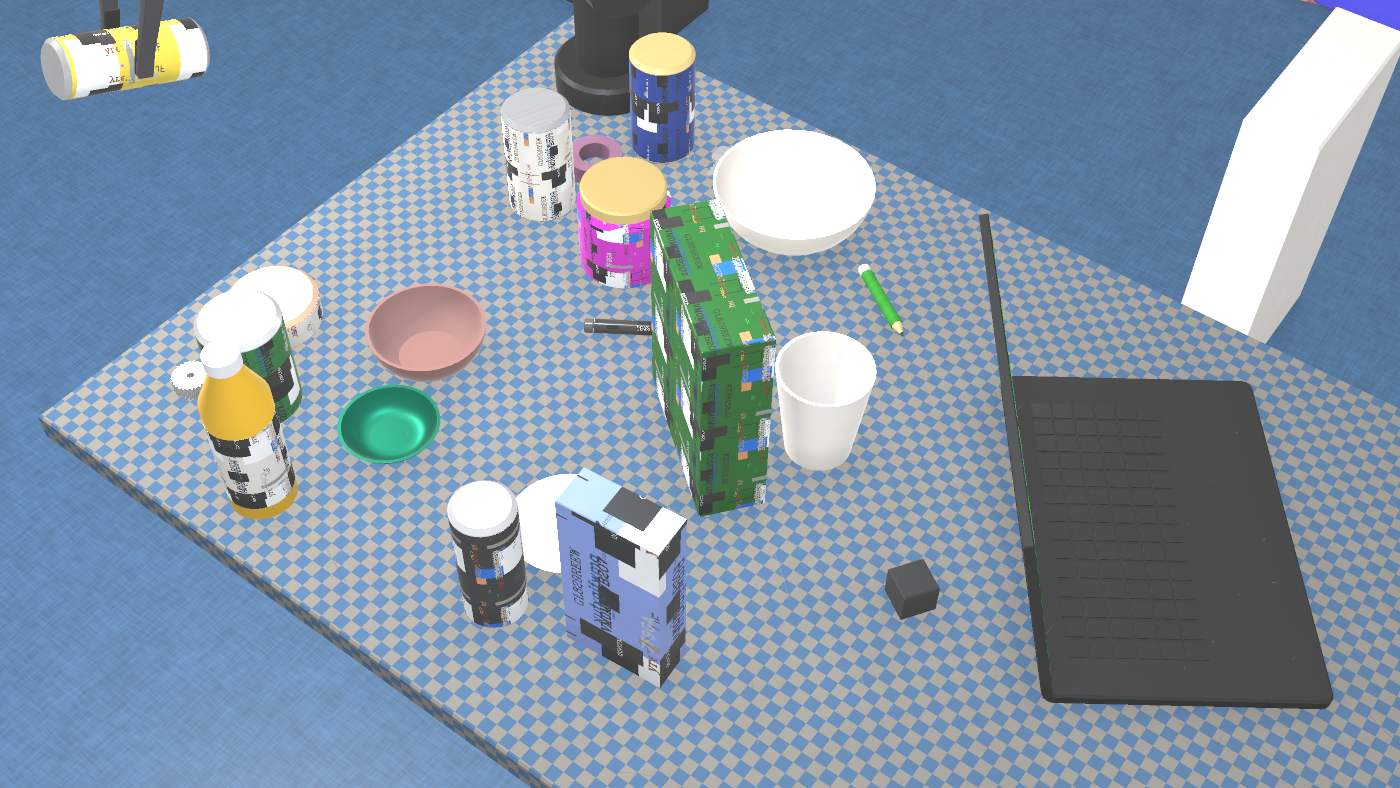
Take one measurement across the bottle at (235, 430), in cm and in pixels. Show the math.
Physical size ≈ 5.6 cm
Edges: (209, 440), (277, 417)
Size in pixels = √((277 - 209)² + (440 - 417)²) = 72 px
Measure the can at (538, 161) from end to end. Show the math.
Physical size ≈ 13.2 cm
Edges: (534, 88), (542, 221)
Size in pixels = √((542 - 534)² + (221 - 88)²) = 133 px
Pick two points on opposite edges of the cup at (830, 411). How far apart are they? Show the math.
Physical size ≈ 11.7 cm
Edges: (821, 331), (836, 465)
Size in pixels = √((836 - 821)² + (465 - 331)²) = 135 px
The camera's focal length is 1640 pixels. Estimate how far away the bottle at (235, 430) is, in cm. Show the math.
Depth = focal length · physical size / size in pixels = 1640 · 5.6 / 72 = 127.6 cm
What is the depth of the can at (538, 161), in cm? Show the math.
Depth = focal length · physical size / size in pixels = 1640 · 13.2 / 133 = 162.8 cm
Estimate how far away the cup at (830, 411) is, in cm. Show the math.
Depth = focal length · physical size / size in pixels = 1640 · 11.7 / 135 = 142.1 cm
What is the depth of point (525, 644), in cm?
130.9
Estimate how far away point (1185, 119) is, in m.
3.205
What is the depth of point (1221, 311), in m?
2.575
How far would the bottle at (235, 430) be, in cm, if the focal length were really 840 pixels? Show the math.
Depth = focal length · physical size / size in pixels = 840 · 5.6 / 72 = 65.3 cm
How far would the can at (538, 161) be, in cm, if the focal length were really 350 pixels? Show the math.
Depth = focal length · physical size / size in pixels = 350 · 13.2 / 133 = 34.7 cm
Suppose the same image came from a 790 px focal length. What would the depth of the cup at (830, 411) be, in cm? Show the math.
Depth = focal length · physical size / size in pixels = 790 · 11.7 / 135 = 68.5 cm
